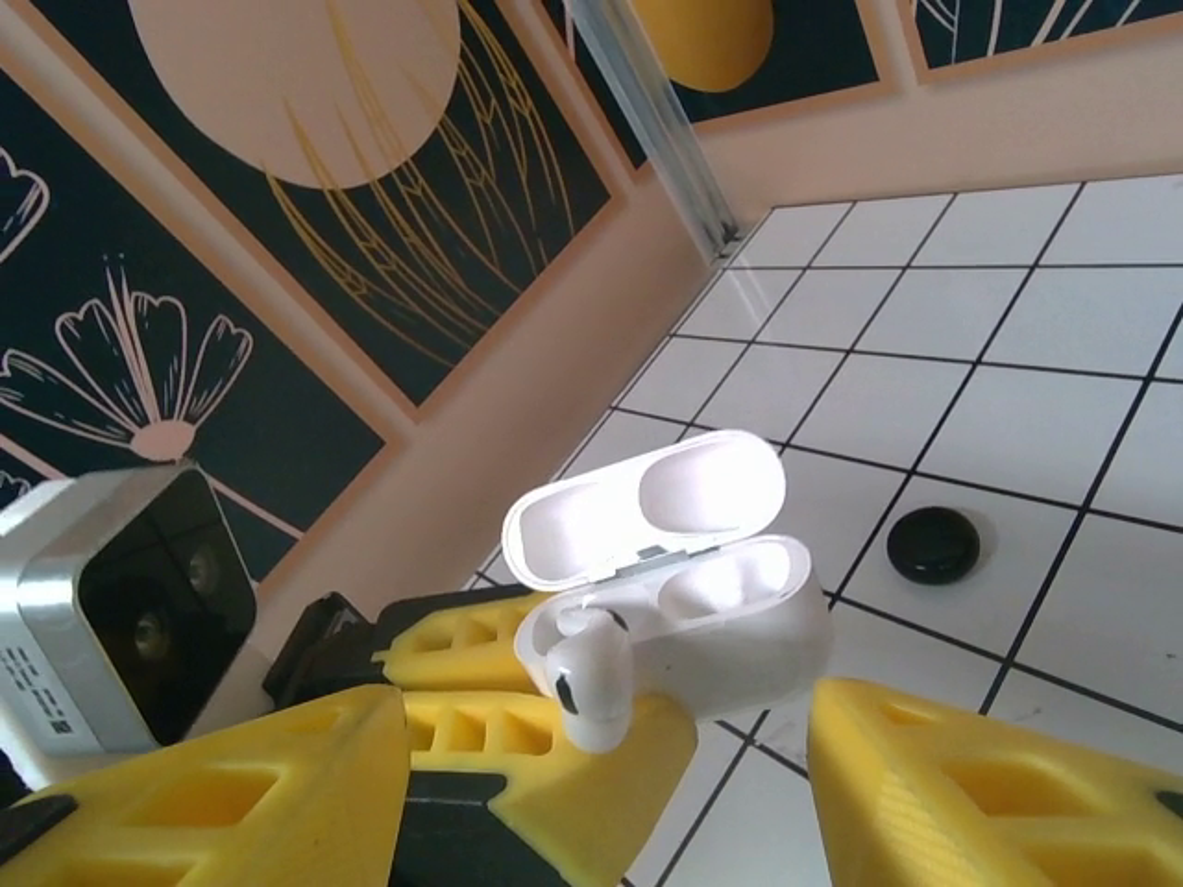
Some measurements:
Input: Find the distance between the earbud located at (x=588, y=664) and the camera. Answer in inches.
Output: 4.8 in.
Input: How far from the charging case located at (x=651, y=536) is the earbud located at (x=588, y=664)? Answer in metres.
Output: 0.033 m.
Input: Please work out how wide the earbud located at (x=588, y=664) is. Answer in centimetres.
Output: 1.5 cm.
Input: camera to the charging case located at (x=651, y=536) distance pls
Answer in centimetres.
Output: 14.6 cm.
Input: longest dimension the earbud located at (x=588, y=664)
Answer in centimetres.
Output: 2.5 cm.
